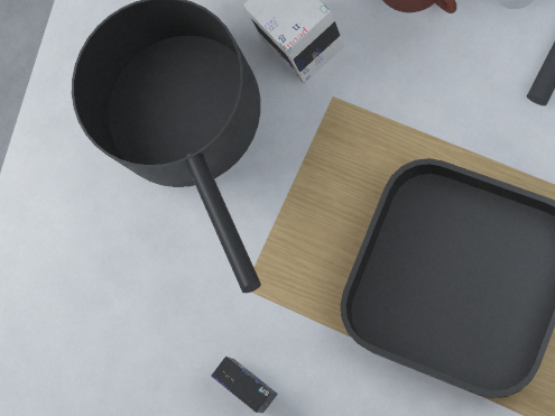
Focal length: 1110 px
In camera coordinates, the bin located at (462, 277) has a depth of 125 cm.
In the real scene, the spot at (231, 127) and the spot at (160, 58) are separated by 19 cm, point to point.
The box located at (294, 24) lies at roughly 123 cm from the camera.
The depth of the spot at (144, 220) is 134 cm.
